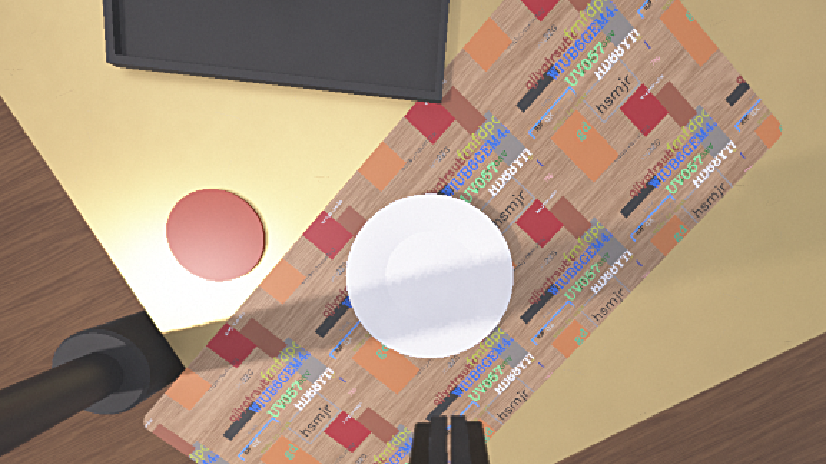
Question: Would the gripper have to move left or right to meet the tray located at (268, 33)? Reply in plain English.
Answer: To reach the tray located at (268, 33), the hand has to go left.

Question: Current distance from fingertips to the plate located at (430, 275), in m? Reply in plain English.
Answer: The plate located at (430, 275) lies roughly 0.237 m from the fingertips.

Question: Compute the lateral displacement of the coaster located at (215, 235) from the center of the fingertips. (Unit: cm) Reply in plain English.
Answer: For the fingers to line up with the coaster located at (215, 235), the hand should shift 22.9 cm left.

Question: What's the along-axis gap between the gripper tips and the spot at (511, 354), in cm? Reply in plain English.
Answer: Only counting the approach direction, the spot at (511, 354) is forward of the fingertip plane by 24.3 cm.

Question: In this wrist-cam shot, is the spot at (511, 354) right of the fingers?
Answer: yes

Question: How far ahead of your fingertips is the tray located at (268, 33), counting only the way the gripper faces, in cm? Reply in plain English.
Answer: Measured along the approach axis, the fingertips are short of the tray located at (268, 33) by 23.0 cm.

